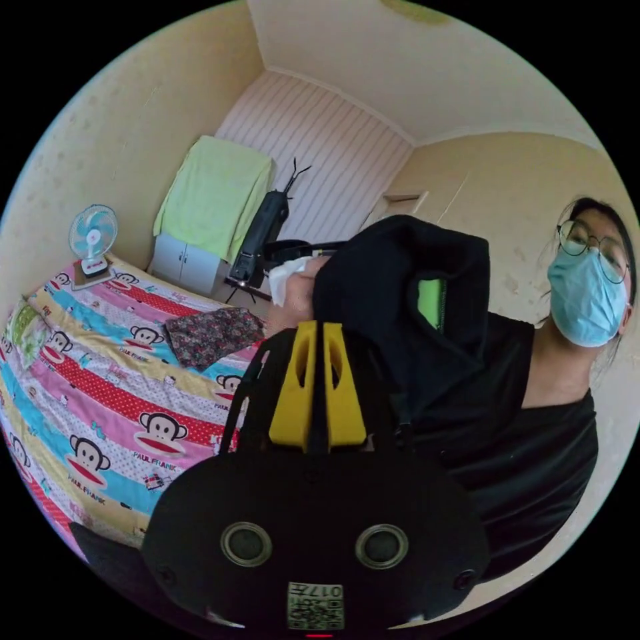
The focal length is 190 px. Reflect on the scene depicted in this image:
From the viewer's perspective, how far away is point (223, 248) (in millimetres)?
1596

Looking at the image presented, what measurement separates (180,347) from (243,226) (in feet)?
4.703

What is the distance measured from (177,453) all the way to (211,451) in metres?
0.128

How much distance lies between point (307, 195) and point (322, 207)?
22.7 centimetres

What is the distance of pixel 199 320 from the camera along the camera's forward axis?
84.4 centimetres

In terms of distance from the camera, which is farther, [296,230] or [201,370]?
[296,230]

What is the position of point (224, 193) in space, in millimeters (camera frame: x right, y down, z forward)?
(-927, -1223, 1341)

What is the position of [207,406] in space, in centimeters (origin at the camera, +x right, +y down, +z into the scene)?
(-46.7, 32.2, 62.7)

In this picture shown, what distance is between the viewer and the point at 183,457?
1.371ft

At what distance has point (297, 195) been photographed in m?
1.780

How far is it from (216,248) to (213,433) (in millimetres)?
1662

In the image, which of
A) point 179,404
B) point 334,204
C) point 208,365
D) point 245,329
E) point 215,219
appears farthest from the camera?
point 334,204

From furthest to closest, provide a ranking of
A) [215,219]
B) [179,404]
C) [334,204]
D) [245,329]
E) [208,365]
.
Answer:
1. [334,204]
2. [215,219]
3. [245,329]
4. [208,365]
5. [179,404]

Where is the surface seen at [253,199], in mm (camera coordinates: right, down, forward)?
(-692, -1221, 1508)

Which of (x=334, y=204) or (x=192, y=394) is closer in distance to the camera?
(x=192, y=394)

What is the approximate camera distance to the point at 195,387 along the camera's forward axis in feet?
2.139

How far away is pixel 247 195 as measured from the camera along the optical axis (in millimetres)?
1423

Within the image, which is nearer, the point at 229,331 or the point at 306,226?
the point at 229,331

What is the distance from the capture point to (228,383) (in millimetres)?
767

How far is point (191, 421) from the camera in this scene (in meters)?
0.535

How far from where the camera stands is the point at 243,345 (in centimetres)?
96.1

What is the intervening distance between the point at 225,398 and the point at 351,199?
2.337m

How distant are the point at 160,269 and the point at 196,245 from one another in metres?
0.463
